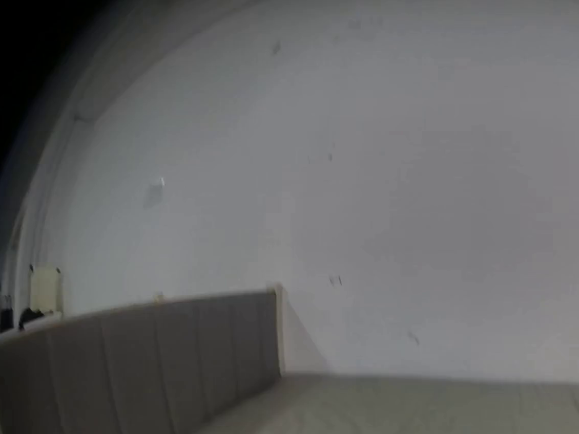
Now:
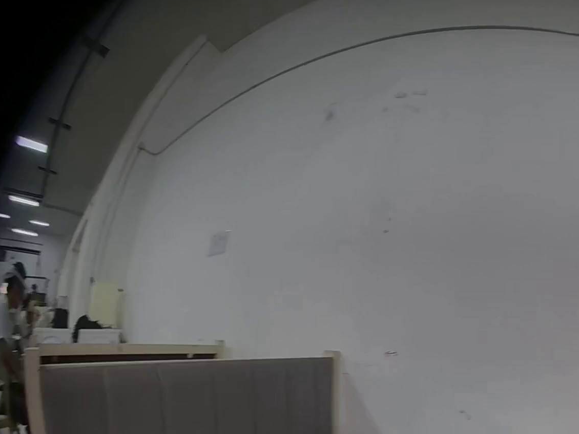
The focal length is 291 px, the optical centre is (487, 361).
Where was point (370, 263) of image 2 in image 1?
[311, 189]
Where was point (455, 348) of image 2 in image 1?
[401, 270]
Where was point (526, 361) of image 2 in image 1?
[473, 280]
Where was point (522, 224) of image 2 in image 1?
[471, 145]
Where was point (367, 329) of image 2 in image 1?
[309, 257]
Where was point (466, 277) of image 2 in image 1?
[412, 197]
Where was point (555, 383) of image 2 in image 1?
[502, 302]
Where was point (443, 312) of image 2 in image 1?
[388, 233]
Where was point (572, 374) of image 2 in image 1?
[520, 294]
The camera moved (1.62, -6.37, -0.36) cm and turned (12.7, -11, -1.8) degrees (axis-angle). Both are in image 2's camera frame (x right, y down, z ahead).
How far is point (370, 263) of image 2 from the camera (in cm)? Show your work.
In image 1: (311, 189)
Lens distortion: too large to triangulate
Estimated depth ≈ 118.2 cm
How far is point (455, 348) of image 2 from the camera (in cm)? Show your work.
In image 1: (401, 270)
Lens distortion: too large to triangulate
Estimated depth ≈ 116.3 cm
